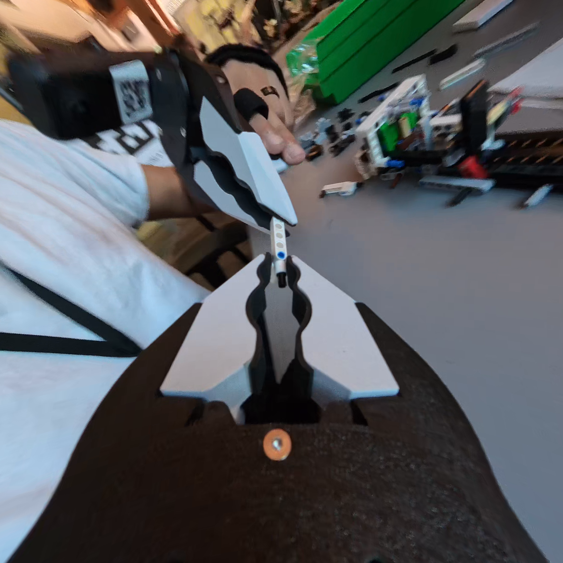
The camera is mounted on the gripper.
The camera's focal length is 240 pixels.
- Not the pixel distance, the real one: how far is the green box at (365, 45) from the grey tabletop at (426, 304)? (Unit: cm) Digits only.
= 49.4
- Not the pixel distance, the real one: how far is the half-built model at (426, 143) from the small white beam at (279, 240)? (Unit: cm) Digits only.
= 15.5
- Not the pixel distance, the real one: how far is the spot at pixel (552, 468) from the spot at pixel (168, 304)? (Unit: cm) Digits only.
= 35.8
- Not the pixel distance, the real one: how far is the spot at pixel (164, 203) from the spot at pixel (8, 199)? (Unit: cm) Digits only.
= 19.1
